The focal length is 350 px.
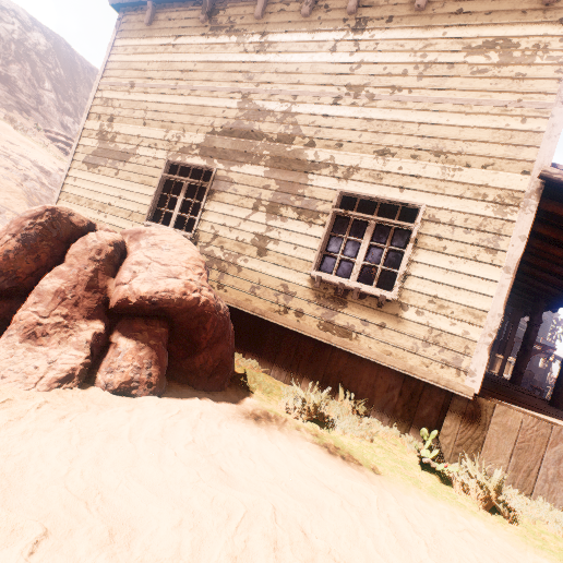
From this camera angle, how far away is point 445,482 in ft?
13.1

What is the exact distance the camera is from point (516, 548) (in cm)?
312

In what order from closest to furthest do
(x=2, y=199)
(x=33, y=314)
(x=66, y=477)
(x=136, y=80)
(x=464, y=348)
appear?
(x=66, y=477) < (x=33, y=314) < (x=464, y=348) < (x=136, y=80) < (x=2, y=199)

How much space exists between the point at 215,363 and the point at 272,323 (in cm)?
191

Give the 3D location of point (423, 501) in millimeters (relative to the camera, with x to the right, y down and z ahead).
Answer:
(1358, 2101, 3388)

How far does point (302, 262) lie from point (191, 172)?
10.8 feet

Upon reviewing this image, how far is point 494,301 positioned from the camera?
4732mm

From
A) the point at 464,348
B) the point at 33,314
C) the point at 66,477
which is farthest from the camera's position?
the point at 464,348

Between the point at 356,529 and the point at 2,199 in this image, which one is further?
the point at 2,199

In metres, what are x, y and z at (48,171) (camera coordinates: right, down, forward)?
(-13.93, -6.55, 20.51)

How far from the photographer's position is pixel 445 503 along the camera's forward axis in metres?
3.48

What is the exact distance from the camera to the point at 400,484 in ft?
11.7

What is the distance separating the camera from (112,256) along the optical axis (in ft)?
13.4

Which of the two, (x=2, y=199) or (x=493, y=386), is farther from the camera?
(x=2, y=199)

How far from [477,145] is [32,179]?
69.2 ft

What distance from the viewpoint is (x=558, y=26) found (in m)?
4.96

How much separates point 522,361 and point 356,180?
8.27m

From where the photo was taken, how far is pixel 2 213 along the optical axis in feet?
42.3

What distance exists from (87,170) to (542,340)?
36.6 m

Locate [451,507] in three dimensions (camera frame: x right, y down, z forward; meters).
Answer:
(1.63, 2.18, 3.42)

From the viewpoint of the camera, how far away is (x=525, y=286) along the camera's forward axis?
10.4 meters

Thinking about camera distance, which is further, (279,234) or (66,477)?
(279,234)

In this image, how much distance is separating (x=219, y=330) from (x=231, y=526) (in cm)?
246
